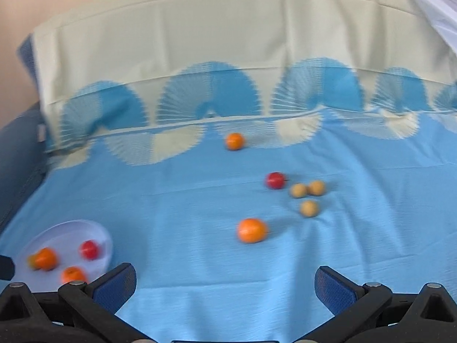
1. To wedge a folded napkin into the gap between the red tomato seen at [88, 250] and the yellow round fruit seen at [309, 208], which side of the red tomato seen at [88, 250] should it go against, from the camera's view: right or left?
right
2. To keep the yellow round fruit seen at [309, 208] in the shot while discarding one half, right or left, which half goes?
left
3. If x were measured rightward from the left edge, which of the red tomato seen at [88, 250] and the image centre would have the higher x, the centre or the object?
the centre
